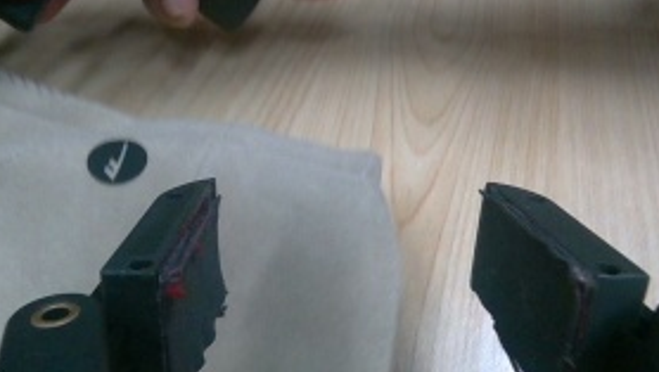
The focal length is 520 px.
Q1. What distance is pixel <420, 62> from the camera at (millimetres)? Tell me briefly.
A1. Around 208 millimetres.

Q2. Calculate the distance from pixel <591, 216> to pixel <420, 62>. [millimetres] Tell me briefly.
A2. Roughly 86 millimetres.

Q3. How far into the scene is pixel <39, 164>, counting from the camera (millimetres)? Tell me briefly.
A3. Maybe 146 millimetres.

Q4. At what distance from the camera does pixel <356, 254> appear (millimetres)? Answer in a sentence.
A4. The depth is 139 millimetres.

